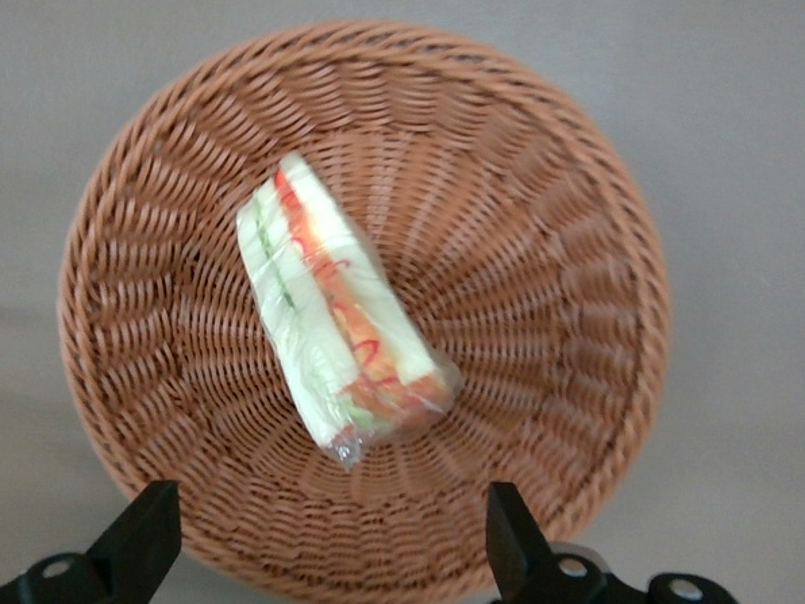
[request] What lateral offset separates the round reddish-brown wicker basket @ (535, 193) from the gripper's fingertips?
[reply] Right 3.6 inches
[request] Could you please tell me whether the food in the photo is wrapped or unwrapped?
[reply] Wrapped in clear plastic
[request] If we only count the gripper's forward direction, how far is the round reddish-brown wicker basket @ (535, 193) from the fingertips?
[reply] About 4.5 inches
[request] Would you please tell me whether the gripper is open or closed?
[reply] The gripper is open.
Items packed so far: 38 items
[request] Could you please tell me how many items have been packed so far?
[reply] So far, 38 items have been packed.
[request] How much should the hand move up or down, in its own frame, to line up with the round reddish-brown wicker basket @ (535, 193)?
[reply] Up 3.9 inches
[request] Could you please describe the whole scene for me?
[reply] A round woven wicker basket sits on a plain grey surface, seen from above. Inside it is what looks like a sandwich in clear plastic wrapping, with white layers and an orange-red filling. Two black gripper fingers are visible at the bottom edge of the photo.
